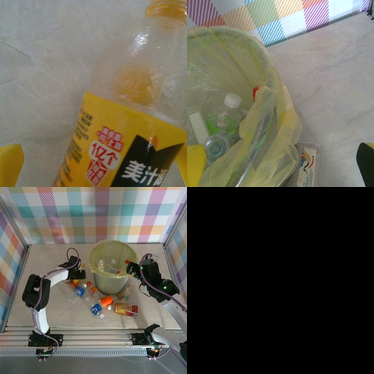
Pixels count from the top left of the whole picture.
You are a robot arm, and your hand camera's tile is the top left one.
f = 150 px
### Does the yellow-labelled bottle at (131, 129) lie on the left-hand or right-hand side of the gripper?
right

